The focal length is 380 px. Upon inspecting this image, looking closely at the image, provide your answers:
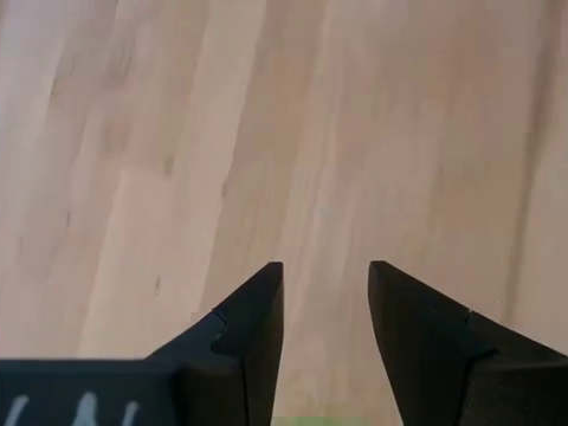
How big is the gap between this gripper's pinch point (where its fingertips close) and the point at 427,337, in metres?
0.04

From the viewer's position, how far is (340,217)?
24.9cm

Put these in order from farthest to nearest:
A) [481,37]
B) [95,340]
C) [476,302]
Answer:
[95,340]
[481,37]
[476,302]

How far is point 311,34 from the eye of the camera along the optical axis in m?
0.28

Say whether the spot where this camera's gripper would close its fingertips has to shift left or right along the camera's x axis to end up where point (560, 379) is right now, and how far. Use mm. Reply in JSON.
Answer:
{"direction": "right", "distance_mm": 18}

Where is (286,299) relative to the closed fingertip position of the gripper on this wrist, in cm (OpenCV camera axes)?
(-0.9, 3.6, 14.0)

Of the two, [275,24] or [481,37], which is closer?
[481,37]

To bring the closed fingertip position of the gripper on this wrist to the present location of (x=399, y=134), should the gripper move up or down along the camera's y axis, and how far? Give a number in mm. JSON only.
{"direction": "up", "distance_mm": 71}

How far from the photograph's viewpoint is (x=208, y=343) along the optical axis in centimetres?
6.1

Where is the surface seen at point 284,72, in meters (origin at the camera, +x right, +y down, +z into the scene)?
(0.000, -0.101, 0.277)

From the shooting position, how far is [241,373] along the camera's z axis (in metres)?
0.06

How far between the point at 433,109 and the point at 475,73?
0.110 ft

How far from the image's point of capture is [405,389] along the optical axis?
82mm

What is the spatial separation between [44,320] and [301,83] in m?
0.27

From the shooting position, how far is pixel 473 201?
0.23 meters

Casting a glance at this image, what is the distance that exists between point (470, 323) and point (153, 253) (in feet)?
0.82

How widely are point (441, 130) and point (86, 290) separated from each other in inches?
10.97

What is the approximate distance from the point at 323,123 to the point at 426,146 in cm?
6.9

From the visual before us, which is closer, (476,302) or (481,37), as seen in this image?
(476,302)

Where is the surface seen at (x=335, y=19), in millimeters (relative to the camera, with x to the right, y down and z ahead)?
(37, -138, 273)

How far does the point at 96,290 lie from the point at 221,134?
0.15 m

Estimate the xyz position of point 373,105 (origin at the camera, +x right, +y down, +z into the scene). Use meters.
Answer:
(0.060, -0.071, 0.255)

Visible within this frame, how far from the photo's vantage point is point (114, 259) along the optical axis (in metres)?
0.29

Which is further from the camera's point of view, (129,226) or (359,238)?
(129,226)

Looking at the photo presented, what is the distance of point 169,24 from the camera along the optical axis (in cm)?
31.3

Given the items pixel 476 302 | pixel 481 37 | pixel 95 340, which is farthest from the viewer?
pixel 95 340

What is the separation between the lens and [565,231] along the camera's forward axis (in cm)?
21.3
